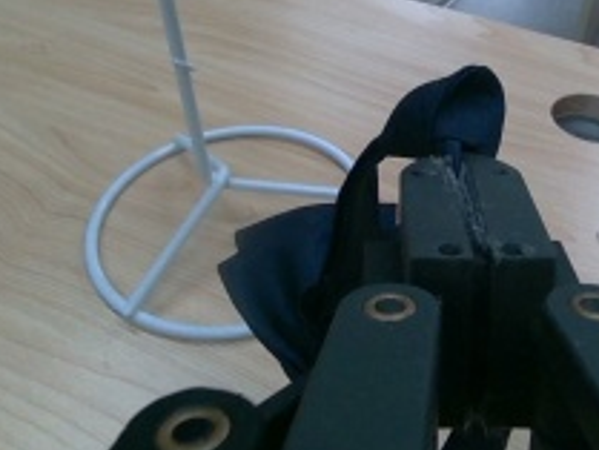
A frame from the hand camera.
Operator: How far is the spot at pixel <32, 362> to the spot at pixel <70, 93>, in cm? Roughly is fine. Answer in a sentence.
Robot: The segment joining the spot at pixel <32, 362> and the spot at pixel <70, 93> has a length of 19 cm.
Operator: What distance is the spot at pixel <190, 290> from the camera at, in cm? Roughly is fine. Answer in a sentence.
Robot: The spot at pixel <190, 290> appears at a camera distance of 29 cm.
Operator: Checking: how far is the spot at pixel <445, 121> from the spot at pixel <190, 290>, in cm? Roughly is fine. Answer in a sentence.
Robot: Measured in 3D, the distance from the spot at pixel <445, 121> to the spot at pixel <190, 290> is 18 cm.
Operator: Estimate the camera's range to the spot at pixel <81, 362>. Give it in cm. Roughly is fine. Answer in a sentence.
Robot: The scene depth at the spot at pixel <81, 362> is 27 cm.
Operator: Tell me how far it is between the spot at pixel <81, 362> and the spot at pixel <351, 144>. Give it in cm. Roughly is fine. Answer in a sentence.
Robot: The straight-line distance between the spot at pixel <81, 362> and the spot at pixel <351, 144> is 17 cm.
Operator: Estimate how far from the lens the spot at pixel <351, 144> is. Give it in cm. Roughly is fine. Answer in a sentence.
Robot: From the lens, the spot at pixel <351, 144> is about 35 cm away.
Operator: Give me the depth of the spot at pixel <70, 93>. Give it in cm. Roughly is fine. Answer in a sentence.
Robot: Looking through the camera, the spot at pixel <70, 93> is about 40 cm away.
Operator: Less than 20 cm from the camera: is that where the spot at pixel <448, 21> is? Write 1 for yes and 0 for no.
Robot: 0
